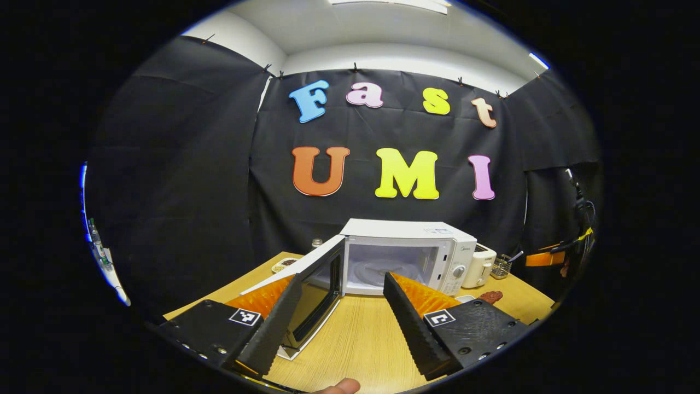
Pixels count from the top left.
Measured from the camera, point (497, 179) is 75.0 cm away.
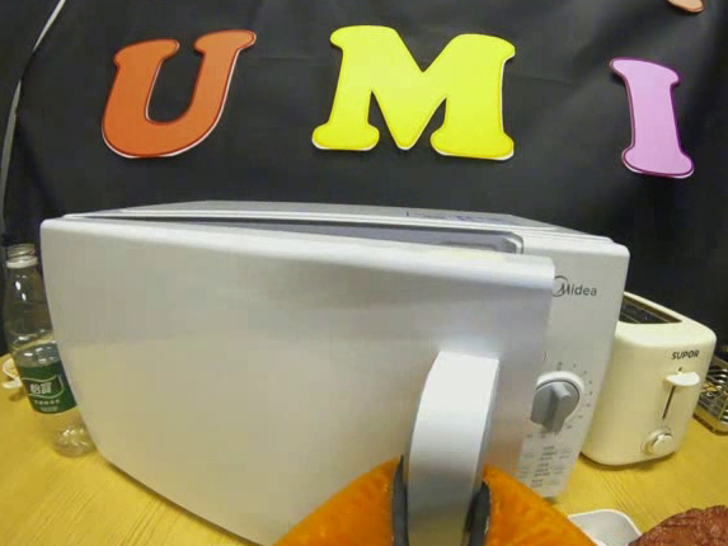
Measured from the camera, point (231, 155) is 66.4 cm away.
